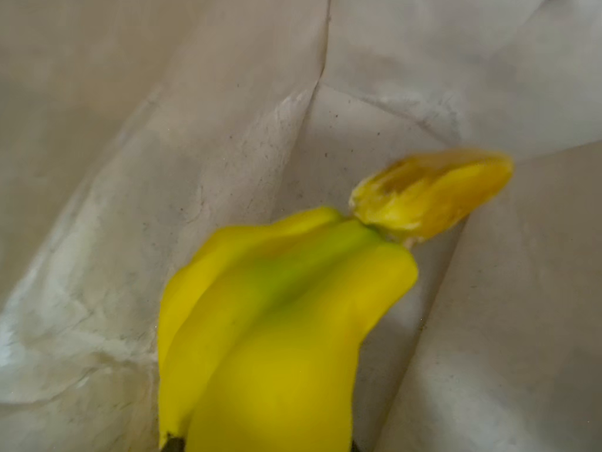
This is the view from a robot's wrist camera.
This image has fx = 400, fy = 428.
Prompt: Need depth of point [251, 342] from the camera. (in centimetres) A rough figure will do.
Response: 8 centimetres

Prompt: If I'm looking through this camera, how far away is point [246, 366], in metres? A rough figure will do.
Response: 0.08 metres

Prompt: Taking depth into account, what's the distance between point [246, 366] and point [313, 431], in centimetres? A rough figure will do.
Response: 2 centimetres

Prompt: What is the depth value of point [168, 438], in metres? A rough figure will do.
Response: 0.09 metres

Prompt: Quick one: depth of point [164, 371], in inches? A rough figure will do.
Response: 4 inches

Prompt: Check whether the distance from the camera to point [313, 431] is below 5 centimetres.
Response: no

